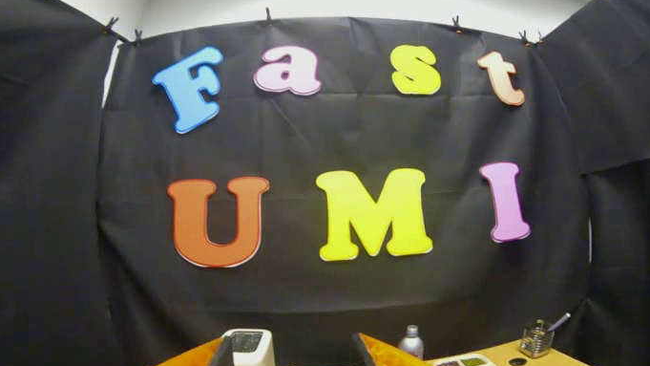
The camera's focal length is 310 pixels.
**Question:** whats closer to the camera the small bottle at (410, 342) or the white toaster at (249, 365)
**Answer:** That would be the white toaster.

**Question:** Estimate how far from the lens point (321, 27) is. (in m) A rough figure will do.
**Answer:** Estimated at 1.06 metres.

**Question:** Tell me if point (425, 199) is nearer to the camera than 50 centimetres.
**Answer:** No

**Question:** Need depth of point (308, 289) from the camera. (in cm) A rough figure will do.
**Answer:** Maybe 83 centimetres.

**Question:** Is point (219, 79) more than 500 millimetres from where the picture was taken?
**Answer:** Yes

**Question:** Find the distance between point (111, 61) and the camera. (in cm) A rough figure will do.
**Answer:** 92 centimetres, roughly.

